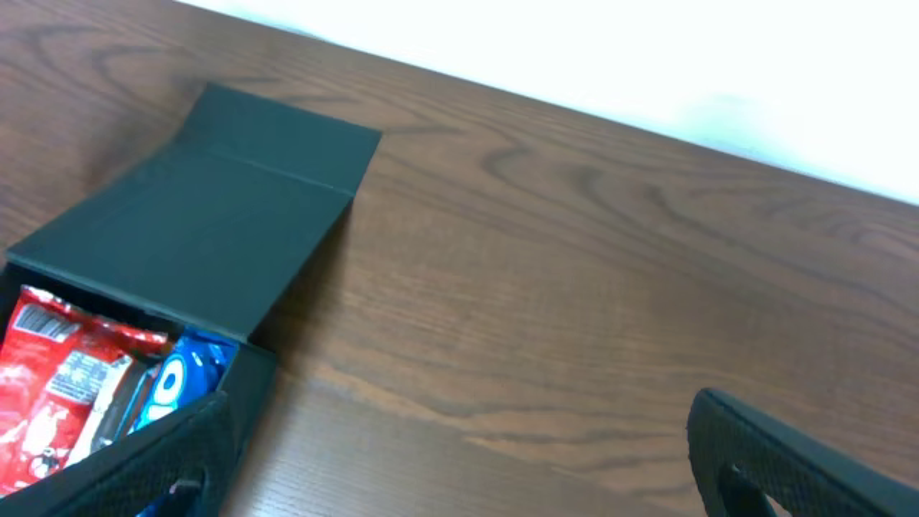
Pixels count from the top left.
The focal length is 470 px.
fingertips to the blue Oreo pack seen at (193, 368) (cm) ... 29.7
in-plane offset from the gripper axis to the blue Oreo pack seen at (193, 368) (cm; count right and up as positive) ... -18.5, -13.5
